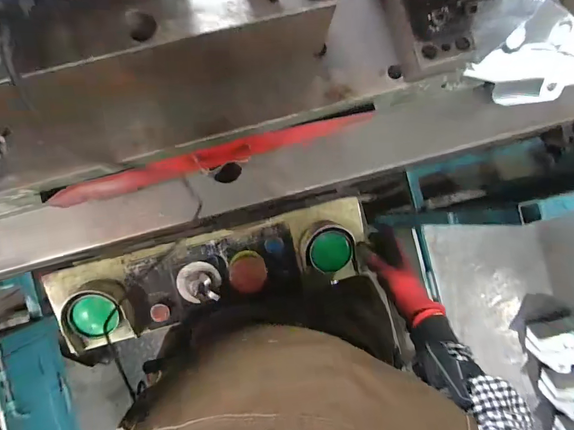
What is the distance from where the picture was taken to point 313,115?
442mm

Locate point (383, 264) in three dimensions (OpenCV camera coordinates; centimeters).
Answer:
(13.9, 7.1, 52.2)

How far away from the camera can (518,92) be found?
555mm

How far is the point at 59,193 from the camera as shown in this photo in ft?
1.511

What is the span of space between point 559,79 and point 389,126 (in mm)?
247

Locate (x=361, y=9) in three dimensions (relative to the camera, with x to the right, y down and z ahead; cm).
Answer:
(9.3, -25.8, 45.3)

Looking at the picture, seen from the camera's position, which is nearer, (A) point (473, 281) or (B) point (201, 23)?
(B) point (201, 23)

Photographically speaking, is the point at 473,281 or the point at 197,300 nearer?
the point at 197,300

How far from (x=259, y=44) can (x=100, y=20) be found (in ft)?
0.532

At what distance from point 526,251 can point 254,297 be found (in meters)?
0.866

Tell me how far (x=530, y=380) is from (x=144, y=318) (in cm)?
112.3

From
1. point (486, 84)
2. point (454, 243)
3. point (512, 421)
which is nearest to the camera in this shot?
point (512, 421)

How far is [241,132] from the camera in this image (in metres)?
0.434

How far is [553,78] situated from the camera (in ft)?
1.702

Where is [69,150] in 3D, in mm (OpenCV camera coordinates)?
(-258, -77, 430)

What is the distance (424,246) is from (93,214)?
852 millimetres

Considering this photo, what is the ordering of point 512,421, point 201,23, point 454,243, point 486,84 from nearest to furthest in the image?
point 201,23, point 512,421, point 486,84, point 454,243

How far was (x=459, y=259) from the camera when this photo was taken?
1.060 m

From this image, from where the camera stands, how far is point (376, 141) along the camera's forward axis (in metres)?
0.657

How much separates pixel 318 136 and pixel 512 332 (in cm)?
92.5

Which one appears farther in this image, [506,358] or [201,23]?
[506,358]

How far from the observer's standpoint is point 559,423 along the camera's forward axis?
41.37 inches

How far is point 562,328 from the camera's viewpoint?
101.9 cm
